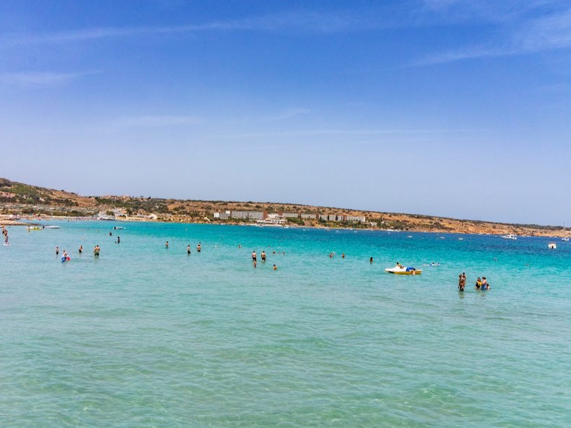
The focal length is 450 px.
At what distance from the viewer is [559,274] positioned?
54.5 meters

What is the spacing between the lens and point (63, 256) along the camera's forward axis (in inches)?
1868

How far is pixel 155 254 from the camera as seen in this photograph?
6256 centimetres

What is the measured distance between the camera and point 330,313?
2526cm

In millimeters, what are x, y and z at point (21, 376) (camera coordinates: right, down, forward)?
(-8204, 5083, 13913)

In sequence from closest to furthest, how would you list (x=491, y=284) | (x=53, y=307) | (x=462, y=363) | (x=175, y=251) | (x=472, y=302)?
(x=462, y=363) < (x=53, y=307) < (x=472, y=302) < (x=491, y=284) < (x=175, y=251)

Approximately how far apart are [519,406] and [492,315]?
1455 centimetres

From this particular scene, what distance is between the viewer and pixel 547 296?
3549cm

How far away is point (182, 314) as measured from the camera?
23283mm

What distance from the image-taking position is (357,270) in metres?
49.9

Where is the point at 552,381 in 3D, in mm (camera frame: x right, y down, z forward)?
(9135, 5775, 15527)

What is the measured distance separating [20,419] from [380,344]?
13.2 meters

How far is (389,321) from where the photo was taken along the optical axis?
77.7ft

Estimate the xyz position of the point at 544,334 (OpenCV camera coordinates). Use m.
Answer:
(12.82, 5.98, 22.41)

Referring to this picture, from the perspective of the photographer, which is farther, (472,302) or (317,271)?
(317,271)

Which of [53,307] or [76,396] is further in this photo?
[53,307]

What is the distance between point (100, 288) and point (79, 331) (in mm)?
12373

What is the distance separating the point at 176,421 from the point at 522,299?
2992cm

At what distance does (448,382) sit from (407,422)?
3.62 meters

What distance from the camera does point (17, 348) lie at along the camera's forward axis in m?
16.6

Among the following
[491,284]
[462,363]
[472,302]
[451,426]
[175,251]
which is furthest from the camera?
[175,251]

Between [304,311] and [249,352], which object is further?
[304,311]

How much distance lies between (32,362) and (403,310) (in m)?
19.6
